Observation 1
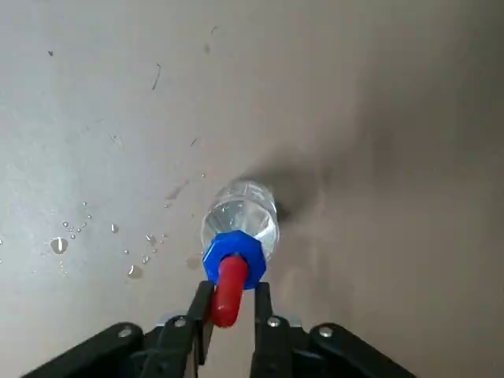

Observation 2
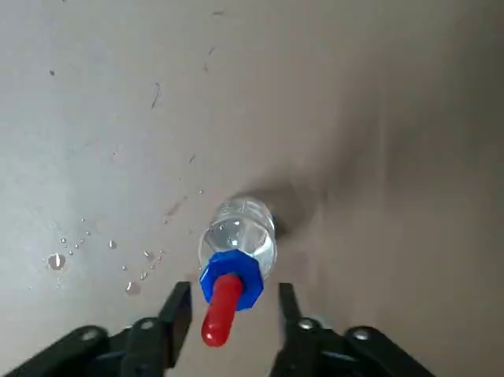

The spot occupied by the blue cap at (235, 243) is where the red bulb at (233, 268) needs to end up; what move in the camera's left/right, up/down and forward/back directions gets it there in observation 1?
right: 0.0 in; up: 0.4 in; forward: 0.4 in
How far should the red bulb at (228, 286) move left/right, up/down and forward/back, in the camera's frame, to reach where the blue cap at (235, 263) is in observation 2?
right: 0.1 in; up: 0.4 in; forward: 0.4 in
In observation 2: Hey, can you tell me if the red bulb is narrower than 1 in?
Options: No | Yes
Yes
